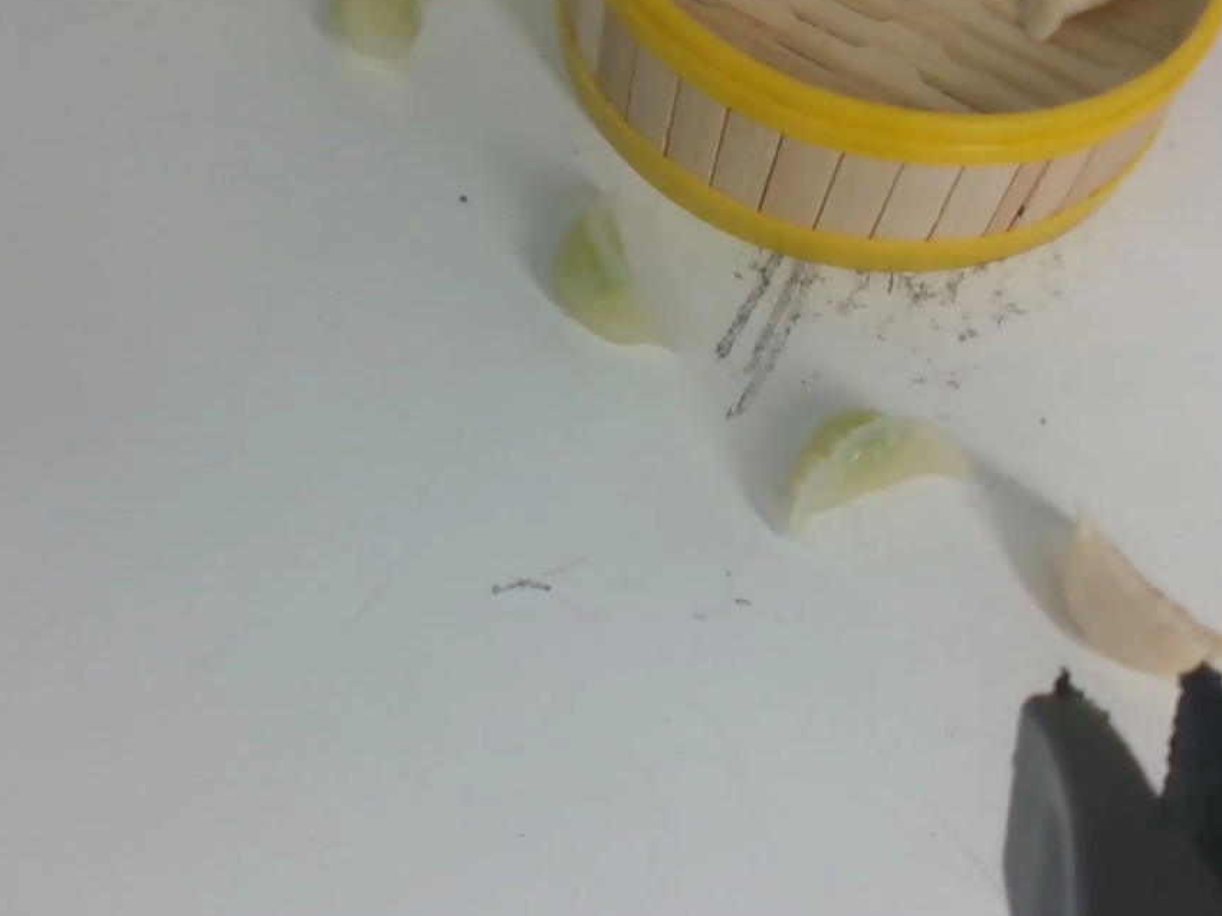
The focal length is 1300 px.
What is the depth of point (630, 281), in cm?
40.3
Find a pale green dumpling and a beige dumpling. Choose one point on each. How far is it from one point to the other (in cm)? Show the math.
Pale green dumpling: pixel (597, 289), depth ≈ 40.4 cm
Beige dumpling: pixel (1140, 627), depth ≈ 37.3 cm
Difference in the image plane ≈ 18.5 cm
Depth difference = 40.4 − 37.3 = 3.1 cm
Total distance = √(difference in the image plane² + depth difference²) = √(18.5² + 3.1²) = 18.8 cm
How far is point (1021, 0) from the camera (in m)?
0.45
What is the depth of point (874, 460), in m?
0.38
